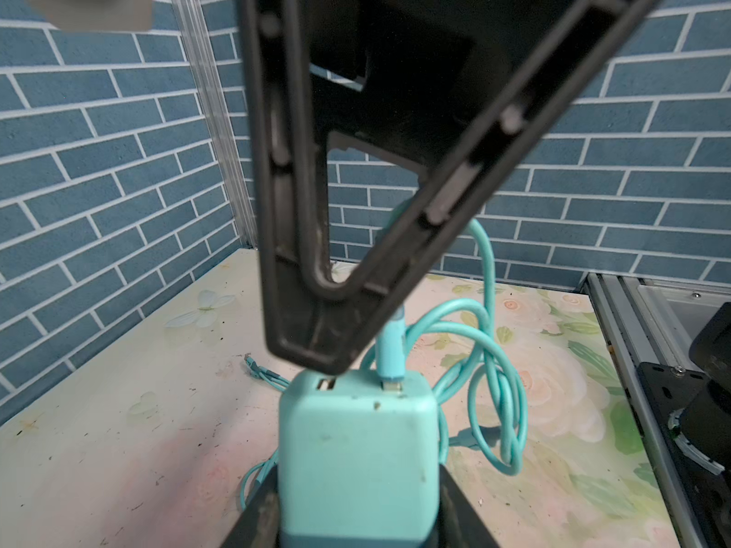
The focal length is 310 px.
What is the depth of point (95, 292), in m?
0.49
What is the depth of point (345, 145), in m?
0.11
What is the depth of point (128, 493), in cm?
30.9
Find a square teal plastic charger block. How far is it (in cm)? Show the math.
Position in the image: (359, 487)
Opposite edges: (279, 458), (438, 458)
Span in pixels = 438 - 279 = 159 px
Actual span ≈ 3.9 cm
Distance from the camera = focal length · actual span / span in pixels = 310 · 3.9 / 159 = 7.6 cm
